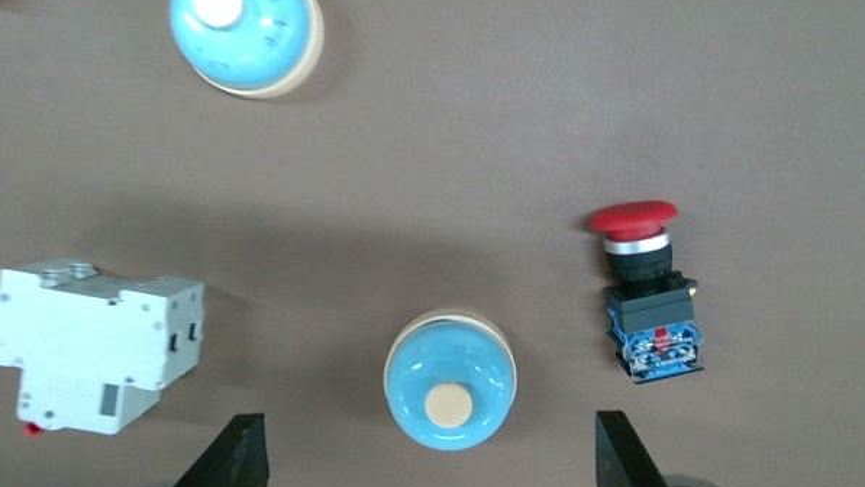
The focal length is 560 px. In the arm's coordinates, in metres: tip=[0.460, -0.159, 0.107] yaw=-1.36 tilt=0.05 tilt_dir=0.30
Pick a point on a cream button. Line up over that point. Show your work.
Cream button: pixel (448, 390)
Going straight down, the gripper lands at: (441, 341)
Gap right in the image ≈ 0.003 m
Gap up in the image ≈ -0.019 m
Image right, in the arm's axes = (cos(yaw), sin(yaw)) = (cos(-1.36), sin(-1.36)) = (0.209, -0.978)
Image up, in the arm's axes = (-sin(yaw), cos(yaw)) = (0.978, 0.209)
Move = gap right · image right + gap up · image up = 0.003 · (0.209, -0.978) + (-0.019) · (0.978, 0.209) = (-0.018, -0.007) m
New position = tip + move = (0.460, -0.159) + (-0.018, -0.007) = (0.442, -0.166) m
Length of the move = √((-0.018)² + (-0.007)²) = 0.019 m
Lined up to begin with (within 0.02 m)? 0.019 < 0.02, so yes
